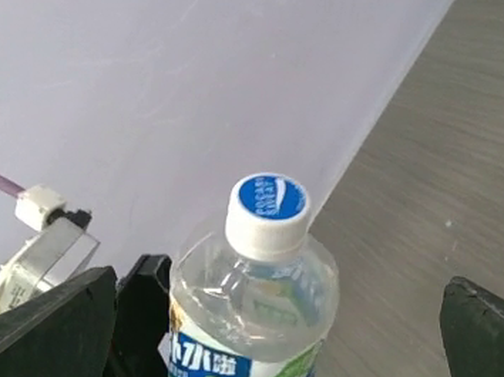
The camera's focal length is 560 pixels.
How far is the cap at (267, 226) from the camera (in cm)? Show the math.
Real size ≈ 3.3 cm
Endpoints: (267, 174), (267, 261)
Size in pixels = 261 - 174 = 87 px
Depth = focal length × real size / size in pixels = 560 × 3.3 / 87 = 21.2 cm
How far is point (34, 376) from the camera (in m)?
0.103
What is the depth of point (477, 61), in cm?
71.5
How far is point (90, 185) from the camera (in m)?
0.743
